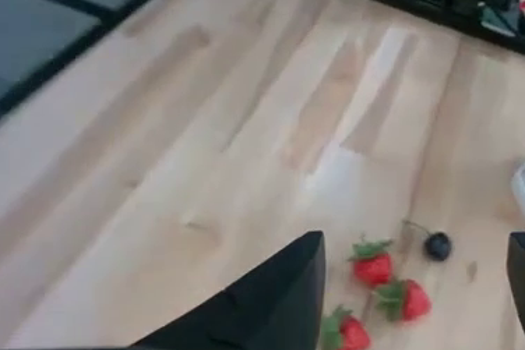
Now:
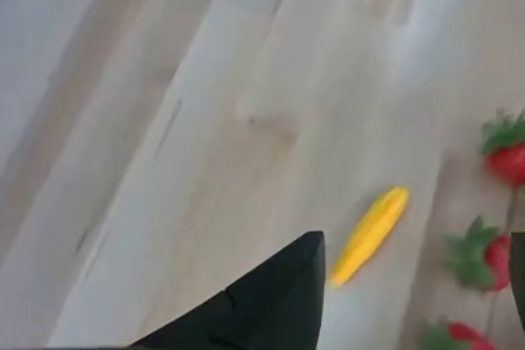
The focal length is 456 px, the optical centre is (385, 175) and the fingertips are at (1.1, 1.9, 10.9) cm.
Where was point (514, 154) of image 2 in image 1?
[369, 264]
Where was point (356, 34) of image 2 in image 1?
[277, 176]
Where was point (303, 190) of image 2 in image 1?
[220, 278]
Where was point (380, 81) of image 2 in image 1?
[288, 209]
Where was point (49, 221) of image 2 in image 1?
[11, 276]
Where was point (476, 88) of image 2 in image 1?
[354, 221]
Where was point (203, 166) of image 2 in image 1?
[146, 252]
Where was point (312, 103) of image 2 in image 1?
[236, 219]
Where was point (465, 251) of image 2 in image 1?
[328, 324]
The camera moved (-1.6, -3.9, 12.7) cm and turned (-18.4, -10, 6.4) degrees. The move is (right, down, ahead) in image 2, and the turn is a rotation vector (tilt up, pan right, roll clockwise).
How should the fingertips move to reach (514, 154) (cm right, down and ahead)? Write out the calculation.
Same point in image 1: (369, 264)
Lens distortion: small
Without the rotation = (369, 264) rotated by (18.4, 10, -6.4) degrees = (451, 113)
Shift in x = 451 - 514 = -63 px
Pixels from centre = 451 - 385 = 66 px
Depth = (focal length * move right - pixels from centre * move ahead) / shift = (456 * (-1.6) - 66 * 12.7) / (-63) = (-729.6 - 838.2) / (-63) = -1567.8 / (-63) = 24.9 cm
Right of the camera = (x - centre x) * depth / focal length = (514 - 385) * 24.9 / 456 = 7.0 cm
Down from the camera = (y - centre y) * depth / focal length = (154 - 175) * 24.9 / 456 = -1.1 cm
Offset = (right, down, depth) - fingertips = (7.0, -1.1, 24.9) - (1.1, 1.9, 10.9) = (5.9, -3.0, 14.0) cm
Would the fingertips close on that exact spot? no
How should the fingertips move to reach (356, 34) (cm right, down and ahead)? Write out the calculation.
Same point in image 1: (277, 176)
Lens distortion: small
Without the rotation = (277, 176) rotated by (18.4, 10, -6.4) degrees = (348, 35)
Shift in x = 348 - 356 = -8 px, too small to triangulate
Depth ≈ 30.0 cm
Right of the camera = (x - centre x) * depth / focal length = (356 - 385) * 30.0 / 456 = -1.9 cm
Down from the camera = (y - centre y) * depth / focal length = (34 - 175) * 30.0 / 456 = -9.3 cm
Offset = (right, down, depth) - fingertips = (-1.9, -9.3, 30.0) - (1.1, 1.9, 10.9) = (-3.0, -11.2, 19.1) cm
Would the fingertips close on that exact spot? no
